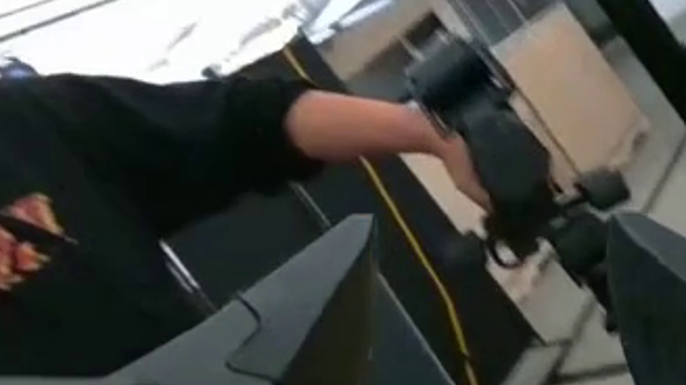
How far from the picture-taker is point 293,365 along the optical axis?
0.212ft

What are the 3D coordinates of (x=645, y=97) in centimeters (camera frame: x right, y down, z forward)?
(227.3, -70.7, 481.0)

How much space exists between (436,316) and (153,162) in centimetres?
235.0

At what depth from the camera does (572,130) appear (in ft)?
14.005

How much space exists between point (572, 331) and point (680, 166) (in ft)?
4.321

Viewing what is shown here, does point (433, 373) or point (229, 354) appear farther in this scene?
point (433, 373)

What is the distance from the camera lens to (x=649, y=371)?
3.45 inches

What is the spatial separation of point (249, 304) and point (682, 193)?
372.4 centimetres

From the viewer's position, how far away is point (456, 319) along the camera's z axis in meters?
2.938

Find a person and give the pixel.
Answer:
(26, 237)

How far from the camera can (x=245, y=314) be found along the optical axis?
0.073m

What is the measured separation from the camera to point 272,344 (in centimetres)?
6.6

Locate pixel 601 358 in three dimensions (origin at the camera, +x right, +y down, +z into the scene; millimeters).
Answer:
(1043, 670, 2685)

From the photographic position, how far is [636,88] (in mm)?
4805

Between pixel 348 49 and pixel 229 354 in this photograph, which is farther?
pixel 348 49

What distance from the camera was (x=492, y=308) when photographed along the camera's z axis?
10.103 ft

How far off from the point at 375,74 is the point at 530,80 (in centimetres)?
127.0
